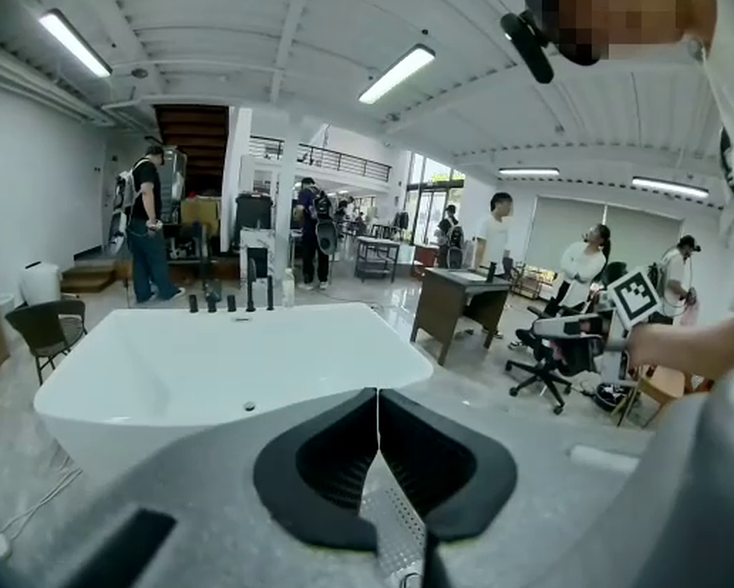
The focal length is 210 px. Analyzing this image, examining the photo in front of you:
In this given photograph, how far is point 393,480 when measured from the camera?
2.733ft

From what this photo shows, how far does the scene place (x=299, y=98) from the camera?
2.366m

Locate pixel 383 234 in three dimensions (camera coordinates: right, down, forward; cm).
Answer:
(41.6, -154.0, 537.0)

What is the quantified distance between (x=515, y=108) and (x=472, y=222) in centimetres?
355.1

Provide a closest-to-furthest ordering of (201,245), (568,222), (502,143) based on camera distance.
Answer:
(201,245)
(502,143)
(568,222)

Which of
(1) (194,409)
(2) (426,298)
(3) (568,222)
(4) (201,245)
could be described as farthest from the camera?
(3) (568,222)

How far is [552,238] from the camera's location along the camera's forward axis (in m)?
4.219

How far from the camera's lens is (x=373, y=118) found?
116.08 inches

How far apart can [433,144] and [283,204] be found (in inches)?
121.13

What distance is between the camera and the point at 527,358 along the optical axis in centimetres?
198.4

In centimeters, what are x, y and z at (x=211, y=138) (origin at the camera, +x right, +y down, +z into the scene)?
(-271.4, -262.5, 271.3)

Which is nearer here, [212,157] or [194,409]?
[194,409]

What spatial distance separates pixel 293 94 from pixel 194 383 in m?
3.622

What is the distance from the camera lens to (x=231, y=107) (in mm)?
2355

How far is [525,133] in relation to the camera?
2.239 metres

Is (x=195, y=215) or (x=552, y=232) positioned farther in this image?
(x=552, y=232)

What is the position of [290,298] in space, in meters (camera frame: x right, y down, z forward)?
(-0.414, 0.025, 1.137)

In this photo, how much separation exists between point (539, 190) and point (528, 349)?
4346 millimetres

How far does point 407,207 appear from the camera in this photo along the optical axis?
5712 mm

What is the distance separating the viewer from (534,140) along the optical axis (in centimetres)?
234.2

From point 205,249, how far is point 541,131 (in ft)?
16.865

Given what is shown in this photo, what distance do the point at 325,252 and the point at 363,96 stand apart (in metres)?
1.961

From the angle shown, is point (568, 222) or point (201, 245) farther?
point (568, 222)
